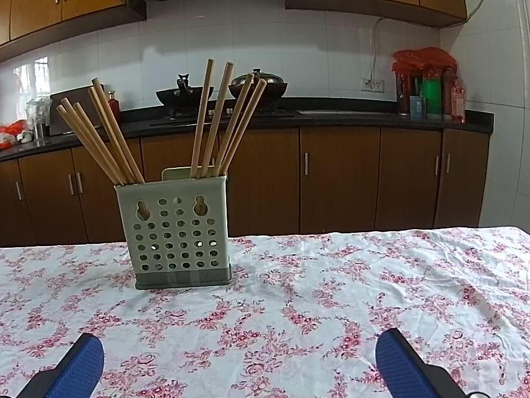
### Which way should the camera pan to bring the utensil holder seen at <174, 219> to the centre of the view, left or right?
left

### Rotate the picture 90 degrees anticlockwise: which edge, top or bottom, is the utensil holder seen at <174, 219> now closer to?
bottom

